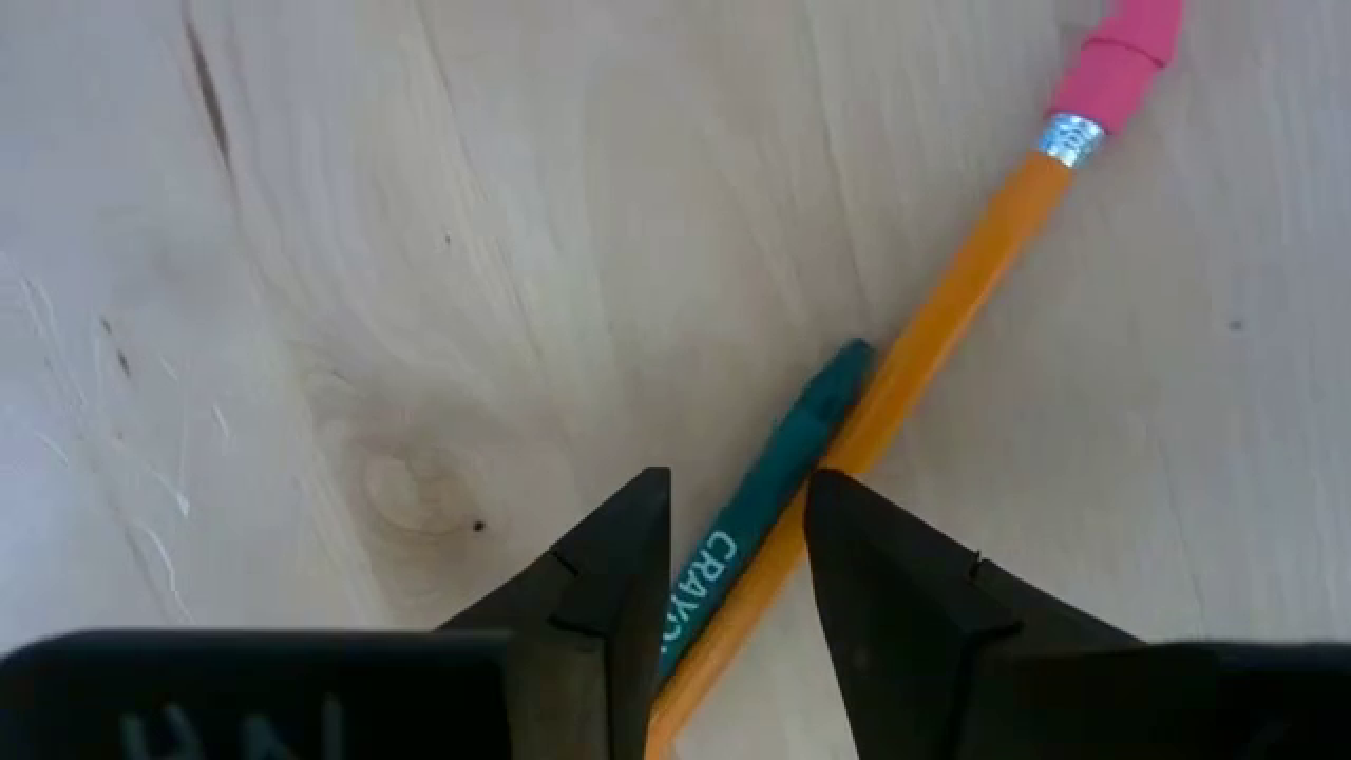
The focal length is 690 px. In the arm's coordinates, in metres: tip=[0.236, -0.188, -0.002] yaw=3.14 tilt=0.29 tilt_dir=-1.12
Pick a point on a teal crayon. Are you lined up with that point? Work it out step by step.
Teal crayon: pixel (760, 518)
Where the gripper would land: (745, 501)
Offset right in the image ~ 0.002 m
Offset up in the image ~ -0.003 m
Image right, in the arm's axes = (cos(yaw), sin(yaw)) = (cos(3.14), sin(3.14)) = (-1.000, 0.002)
Image up, in the arm's axes = (-sin(yaw), cos(yaw)) = (-0.002, -1.000)
Move = offset right * image right + offset up * image up = 0.002 * (-1.000, 0.002) + (-0.003) * (-0.002, -1.000) = (-0.002, 0.003) m
Target = tip + move = (0.236, -0.188) + (-0.002, 0.003) = (0.234, -0.185) m
Length of the move = sqrt((-0.002)**2 + 0.003**2) = 0.004 m
Lined up (within 0.02 m)? 0.004 < 0.02, so yes
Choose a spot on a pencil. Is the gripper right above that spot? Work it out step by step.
Pencil: pixel (929, 359)
Where the gripper would land: (745, 501)
Offset right in the image ~ 0.028 m
Offset up in the image ~ 0.023 m
Image right, in the arm's axes = (cos(yaw), sin(yaw)) = (cos(3.14), sin(3.14)) = (-1.000, 0.002)
Image up, in the arm's axes = (-sin(yaw), cos(yaw)) = (-0.002, -1.000)
Move = offset right * image right + offset up * image up = 0.028 * (-1.000, 0.002) + 0.023 * (-0.002, -1.000) = (-0.028, -0.023) m
Target = tip + move = (0.236, -0.188) + (-0.028, -0.023) = (0.208, -0.211) m
Length of the move = sqrt((-0.028)**2 + (-0.023)**2) = 0.036 m
Lined up (within 0.02 m)? 0.036 >= 0.02, so no
